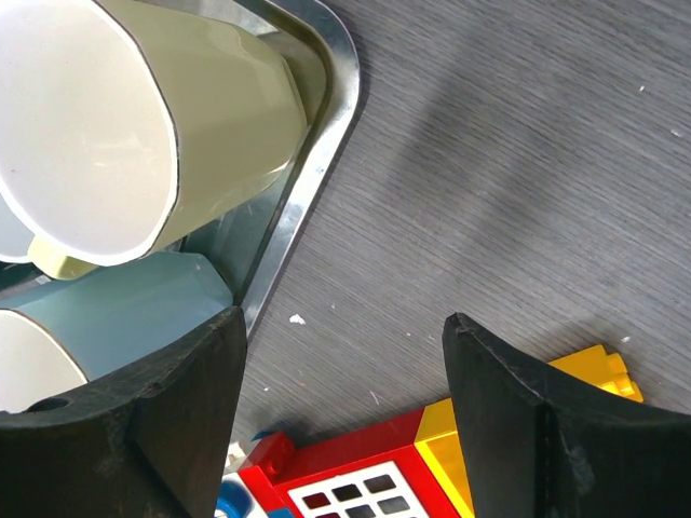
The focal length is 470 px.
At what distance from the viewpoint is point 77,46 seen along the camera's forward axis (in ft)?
0.521

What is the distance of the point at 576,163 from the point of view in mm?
193

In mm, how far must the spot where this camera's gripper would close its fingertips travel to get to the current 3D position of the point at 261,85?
100

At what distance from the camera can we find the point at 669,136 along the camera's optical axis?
0.177m

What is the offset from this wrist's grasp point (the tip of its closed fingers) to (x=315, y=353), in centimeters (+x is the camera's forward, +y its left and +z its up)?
(13.3, 1.7, -3.7)

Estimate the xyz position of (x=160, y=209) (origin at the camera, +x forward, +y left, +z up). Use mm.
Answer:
(169, 66, 18)

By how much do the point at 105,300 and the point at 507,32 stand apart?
0.206 meters

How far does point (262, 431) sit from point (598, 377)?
0.221 meters

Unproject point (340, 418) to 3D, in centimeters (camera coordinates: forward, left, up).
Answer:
(29.3, 0.3, -10.0)

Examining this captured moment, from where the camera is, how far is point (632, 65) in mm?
174

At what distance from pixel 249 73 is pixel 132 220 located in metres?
0.070

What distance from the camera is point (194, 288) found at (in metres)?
0.256

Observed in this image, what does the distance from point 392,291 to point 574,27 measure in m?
0.142

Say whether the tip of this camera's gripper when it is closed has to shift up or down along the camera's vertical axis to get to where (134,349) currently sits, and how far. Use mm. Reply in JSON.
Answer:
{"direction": "down", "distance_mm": 20}

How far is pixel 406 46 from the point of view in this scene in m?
0.203

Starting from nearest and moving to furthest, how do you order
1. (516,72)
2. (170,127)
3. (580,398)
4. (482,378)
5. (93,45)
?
(580,398) → (482,378) → (170,127) → (93,45) → (516,72)

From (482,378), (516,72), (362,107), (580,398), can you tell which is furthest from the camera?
(362,107)

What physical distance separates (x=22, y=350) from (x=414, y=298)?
184 mm

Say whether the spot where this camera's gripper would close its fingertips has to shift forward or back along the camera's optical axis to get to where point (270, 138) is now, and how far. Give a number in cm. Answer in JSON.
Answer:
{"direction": "forward", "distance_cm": 4.0}

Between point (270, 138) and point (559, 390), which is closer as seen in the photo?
point (559, 390)

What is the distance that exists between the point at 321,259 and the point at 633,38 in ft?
0.556

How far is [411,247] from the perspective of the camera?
23.4 centimetres

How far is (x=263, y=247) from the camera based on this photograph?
0.267 meters

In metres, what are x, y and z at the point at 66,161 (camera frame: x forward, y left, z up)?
(0.172, 0.102, 0.036)

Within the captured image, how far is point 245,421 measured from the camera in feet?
1.078

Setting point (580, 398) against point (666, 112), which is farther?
point (666, 112)
